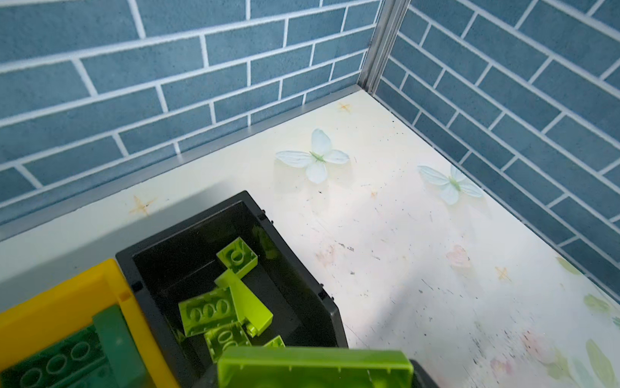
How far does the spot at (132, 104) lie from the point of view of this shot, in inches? It's roughly 12.3 in from the lens.
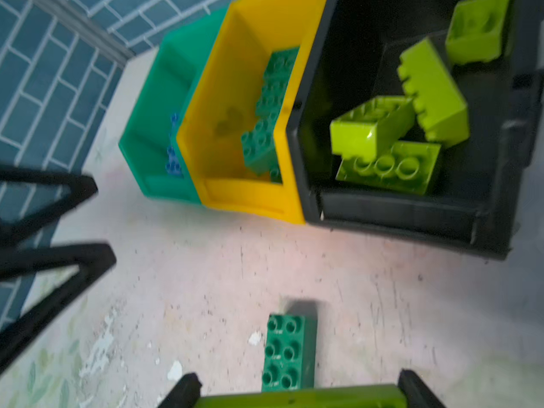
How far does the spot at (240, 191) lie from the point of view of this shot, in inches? It's roughly 9.9 in from the lens.
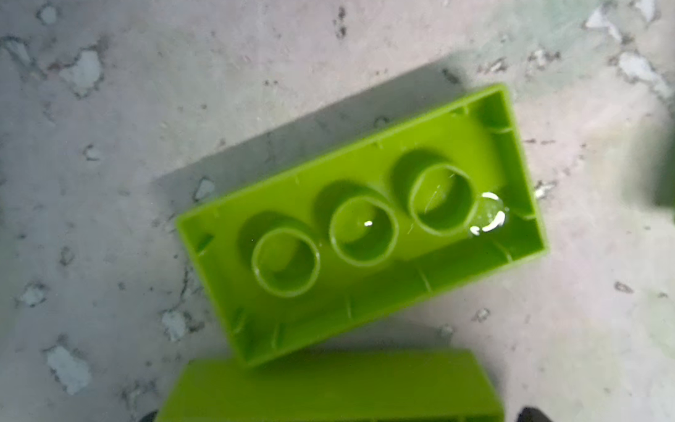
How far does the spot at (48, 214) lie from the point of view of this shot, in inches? It's roughly 3.6 in from the lens.
